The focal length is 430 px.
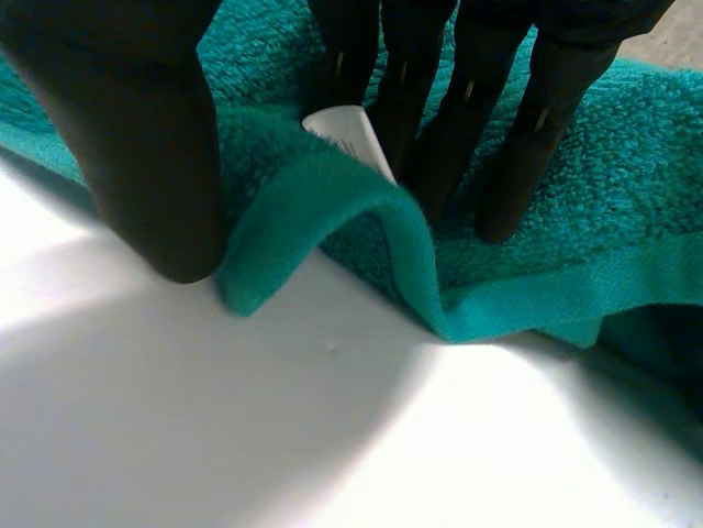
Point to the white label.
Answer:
[348, 134]

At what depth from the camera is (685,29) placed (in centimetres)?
52.2
